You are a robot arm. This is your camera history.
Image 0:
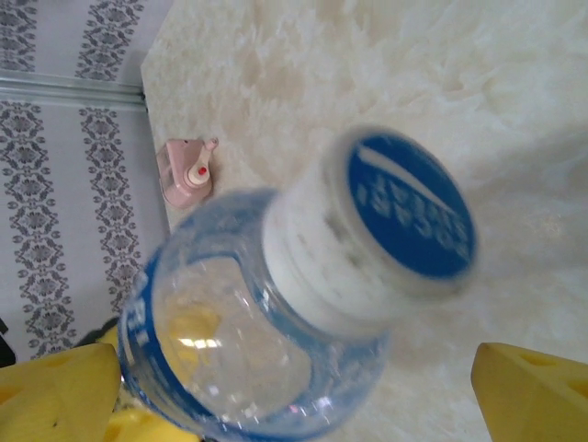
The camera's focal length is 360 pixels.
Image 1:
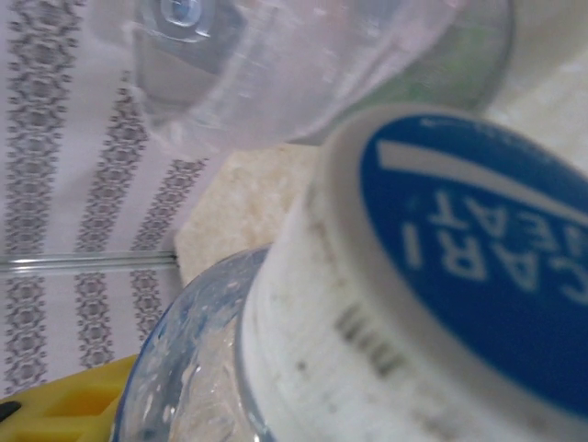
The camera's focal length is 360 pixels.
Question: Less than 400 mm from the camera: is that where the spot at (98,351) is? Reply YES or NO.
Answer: NO

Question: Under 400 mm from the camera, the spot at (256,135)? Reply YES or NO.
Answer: YES

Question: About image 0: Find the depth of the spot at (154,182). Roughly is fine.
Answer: 775 mm

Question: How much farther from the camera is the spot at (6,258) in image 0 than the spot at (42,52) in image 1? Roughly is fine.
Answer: 129 mm

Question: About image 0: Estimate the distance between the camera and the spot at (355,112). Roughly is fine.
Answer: 301 mm

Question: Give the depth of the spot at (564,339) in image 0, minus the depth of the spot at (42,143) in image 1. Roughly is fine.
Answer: -392 mm

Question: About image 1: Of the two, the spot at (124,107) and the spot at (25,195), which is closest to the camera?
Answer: the spot at (124,107)

